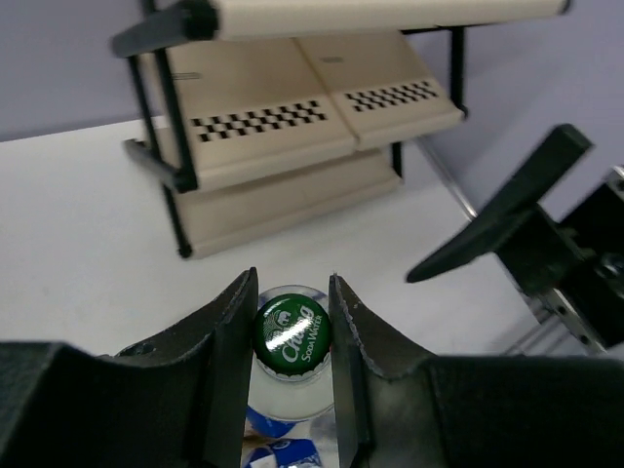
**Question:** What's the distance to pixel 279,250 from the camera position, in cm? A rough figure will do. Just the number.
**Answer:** 68

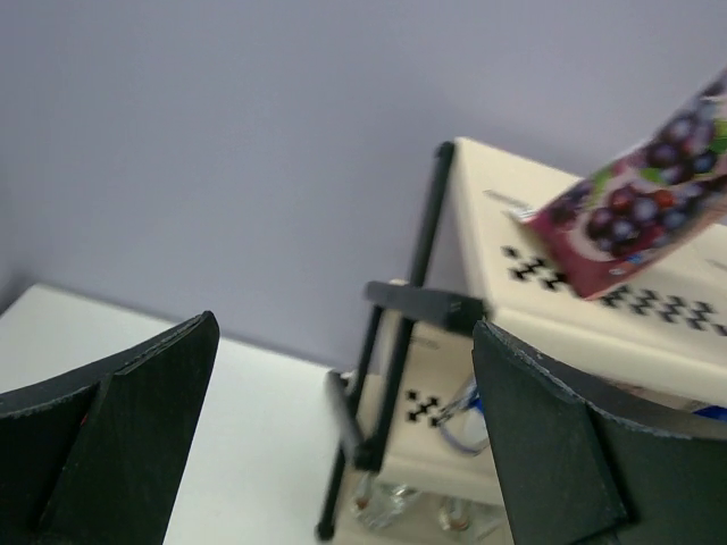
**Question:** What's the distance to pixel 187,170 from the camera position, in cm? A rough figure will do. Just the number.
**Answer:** 53

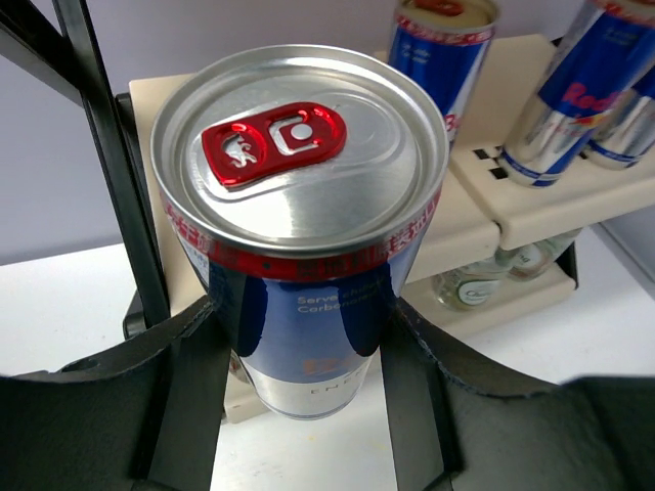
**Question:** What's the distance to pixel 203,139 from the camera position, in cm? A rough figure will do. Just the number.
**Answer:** 6

